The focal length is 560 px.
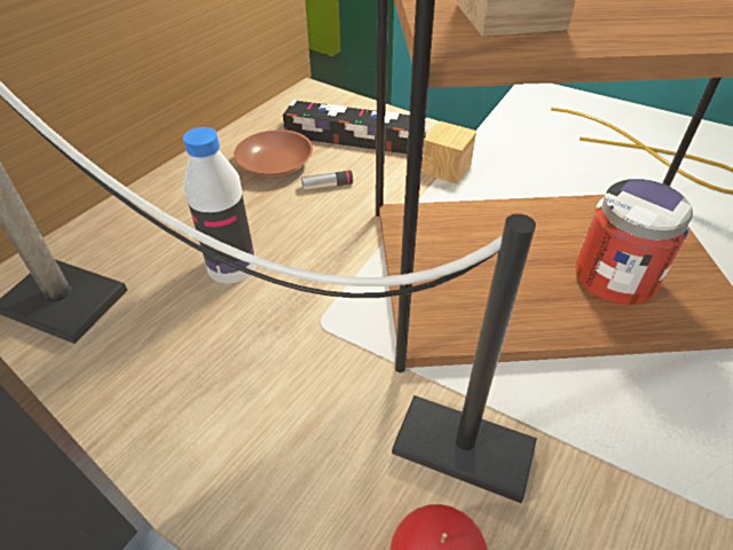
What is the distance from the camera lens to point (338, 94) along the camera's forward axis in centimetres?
89.6

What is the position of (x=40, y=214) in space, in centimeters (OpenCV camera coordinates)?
(-37.4, -6.9, 63.8)

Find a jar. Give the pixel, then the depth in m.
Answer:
(632,241), 0.497 m

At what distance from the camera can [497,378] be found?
511 mm

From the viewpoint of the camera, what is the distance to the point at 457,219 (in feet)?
2.13

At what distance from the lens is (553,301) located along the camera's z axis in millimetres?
557

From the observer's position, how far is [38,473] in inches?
13.00

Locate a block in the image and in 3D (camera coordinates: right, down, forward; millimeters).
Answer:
(448, 151), at (103, -154, 696)

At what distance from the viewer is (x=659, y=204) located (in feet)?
1.65

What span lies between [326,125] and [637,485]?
1.867 ft

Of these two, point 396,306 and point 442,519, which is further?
point 396,306

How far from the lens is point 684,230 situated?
0.50m

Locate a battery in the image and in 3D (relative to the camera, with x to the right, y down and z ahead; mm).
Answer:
(326, 180), at (-50, -120, 706)

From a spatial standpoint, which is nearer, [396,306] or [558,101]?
[396,306]

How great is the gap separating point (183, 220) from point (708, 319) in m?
0.58

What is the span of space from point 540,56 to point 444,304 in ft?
0.93

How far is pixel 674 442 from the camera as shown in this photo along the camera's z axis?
46.5cm

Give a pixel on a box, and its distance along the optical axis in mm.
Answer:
[346,125], 765 mm

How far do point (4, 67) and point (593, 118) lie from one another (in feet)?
2.46

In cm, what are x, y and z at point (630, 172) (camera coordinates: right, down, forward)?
(35.1, -13.6, 73.9)

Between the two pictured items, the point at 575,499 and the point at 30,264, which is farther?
the point at 30,264
